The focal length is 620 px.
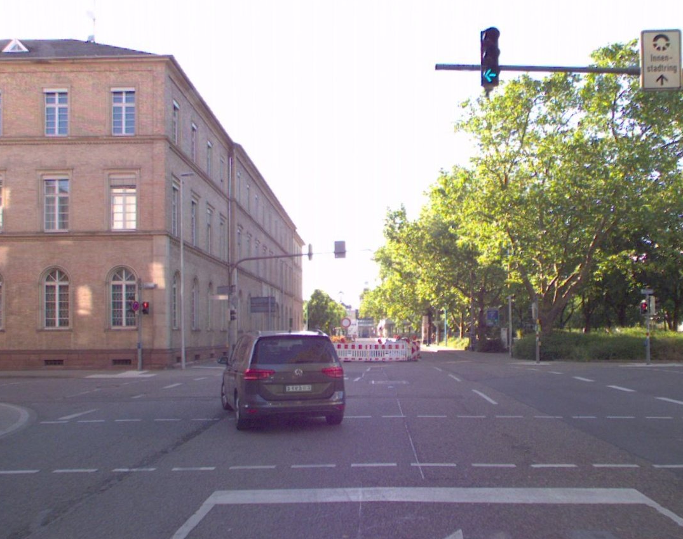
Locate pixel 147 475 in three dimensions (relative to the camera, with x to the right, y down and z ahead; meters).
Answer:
(-2.18, 2.29, 6.81)

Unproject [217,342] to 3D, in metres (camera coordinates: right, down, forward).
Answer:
(-7.24, 4.31, 36.27)

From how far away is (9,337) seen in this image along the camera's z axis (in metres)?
27.4

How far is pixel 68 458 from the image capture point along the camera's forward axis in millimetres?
8011

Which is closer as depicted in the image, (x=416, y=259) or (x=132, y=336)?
(x=132, y=336)

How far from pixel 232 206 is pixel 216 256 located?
15.5 feet

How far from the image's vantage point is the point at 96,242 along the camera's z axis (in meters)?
27.7

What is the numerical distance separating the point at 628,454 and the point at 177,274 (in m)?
25.0

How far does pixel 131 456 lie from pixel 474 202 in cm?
2649

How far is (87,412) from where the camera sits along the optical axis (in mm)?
12791

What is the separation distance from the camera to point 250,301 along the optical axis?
45527 mm

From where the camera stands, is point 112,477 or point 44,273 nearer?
point 112,477

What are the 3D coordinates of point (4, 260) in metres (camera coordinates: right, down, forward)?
(-14.73, -0.29, 27.77)

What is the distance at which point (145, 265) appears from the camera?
2748 cm

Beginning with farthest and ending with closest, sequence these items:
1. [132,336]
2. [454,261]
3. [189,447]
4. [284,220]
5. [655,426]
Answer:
1. [284,220]
2. [454,261]
3. [132,336]
4. [655,426]
5. [189,447]

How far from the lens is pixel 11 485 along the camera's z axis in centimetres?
653

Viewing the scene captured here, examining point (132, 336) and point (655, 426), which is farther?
point (132, 336)

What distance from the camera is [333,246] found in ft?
101

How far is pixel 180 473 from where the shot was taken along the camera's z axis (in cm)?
685

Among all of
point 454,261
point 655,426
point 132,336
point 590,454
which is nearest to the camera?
point 590,454

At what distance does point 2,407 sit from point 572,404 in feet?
41.4

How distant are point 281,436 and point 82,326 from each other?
2096 centimetres

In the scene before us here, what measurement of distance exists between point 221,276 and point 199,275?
4.65 meters
